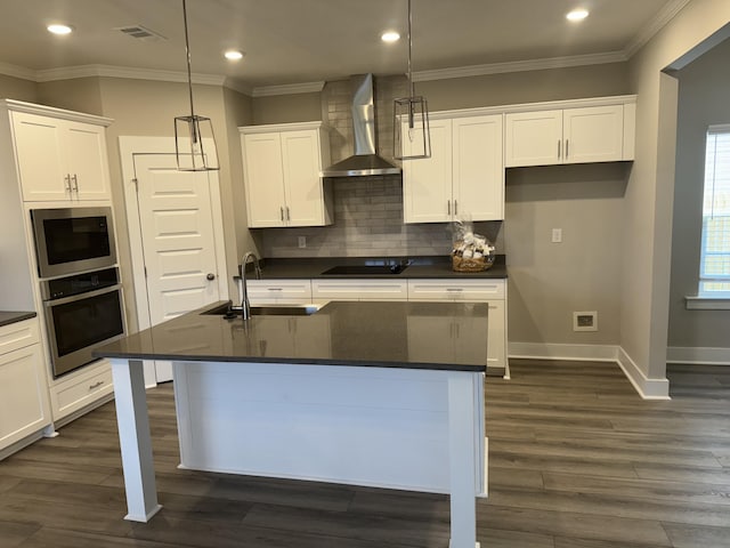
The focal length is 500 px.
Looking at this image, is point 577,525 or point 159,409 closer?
point 577,525

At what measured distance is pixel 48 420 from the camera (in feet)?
11.0

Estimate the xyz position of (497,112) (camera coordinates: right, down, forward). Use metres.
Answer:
(1.07, -1.29, 4.04)

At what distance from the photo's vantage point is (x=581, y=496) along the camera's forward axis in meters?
2.47

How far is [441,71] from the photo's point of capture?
4.32 metres

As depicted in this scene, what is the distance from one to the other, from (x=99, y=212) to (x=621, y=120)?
402cm

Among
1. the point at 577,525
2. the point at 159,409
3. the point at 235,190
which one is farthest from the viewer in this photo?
the point at 235,190

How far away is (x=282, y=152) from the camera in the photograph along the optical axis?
4.47 meters

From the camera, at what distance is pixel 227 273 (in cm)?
438

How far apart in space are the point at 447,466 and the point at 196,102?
11.4 ft

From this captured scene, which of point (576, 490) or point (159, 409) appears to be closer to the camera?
point (576, 490)

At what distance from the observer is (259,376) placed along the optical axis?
261 cm

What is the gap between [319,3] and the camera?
9.39ft

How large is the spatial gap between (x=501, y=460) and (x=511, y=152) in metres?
2.41

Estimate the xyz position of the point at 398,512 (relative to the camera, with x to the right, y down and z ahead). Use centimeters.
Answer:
(16, 113, 240)

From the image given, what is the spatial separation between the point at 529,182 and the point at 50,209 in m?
3.70

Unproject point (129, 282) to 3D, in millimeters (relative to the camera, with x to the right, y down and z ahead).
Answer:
(-1895, 69, 4047)

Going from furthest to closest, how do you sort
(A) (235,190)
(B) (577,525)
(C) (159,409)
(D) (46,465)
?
(A) (235,190), (C) (159,409), (D) (46,465), (B) (577,525)

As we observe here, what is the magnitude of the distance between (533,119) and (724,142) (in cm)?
158

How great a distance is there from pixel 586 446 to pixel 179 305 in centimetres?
324

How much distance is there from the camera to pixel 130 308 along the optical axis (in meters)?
4.07

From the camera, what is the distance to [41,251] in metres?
3.28
